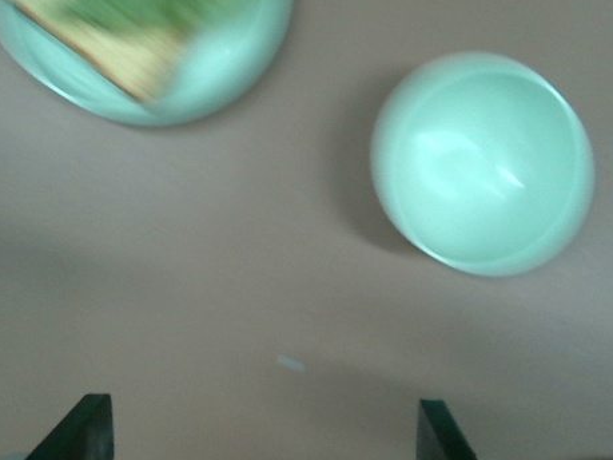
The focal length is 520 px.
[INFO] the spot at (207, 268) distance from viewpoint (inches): 14.9
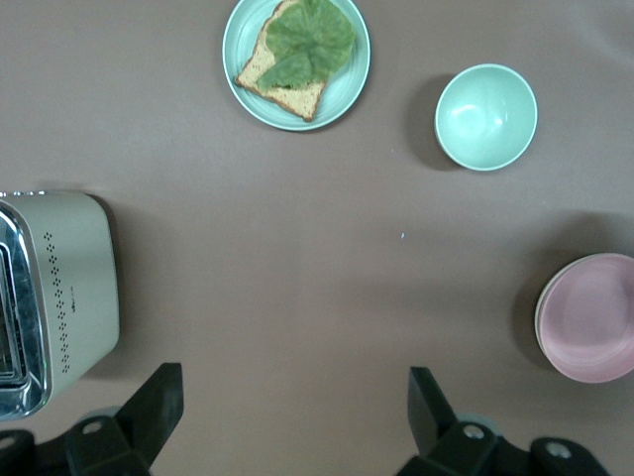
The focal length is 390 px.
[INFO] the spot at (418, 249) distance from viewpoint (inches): 22.8
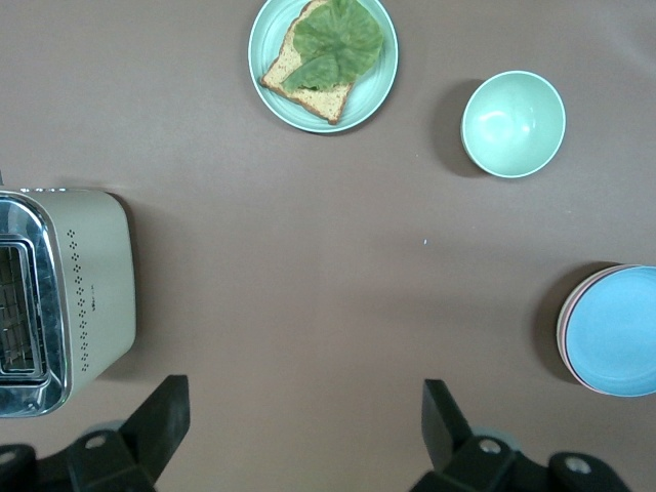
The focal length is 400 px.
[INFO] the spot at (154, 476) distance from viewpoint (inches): 4.9
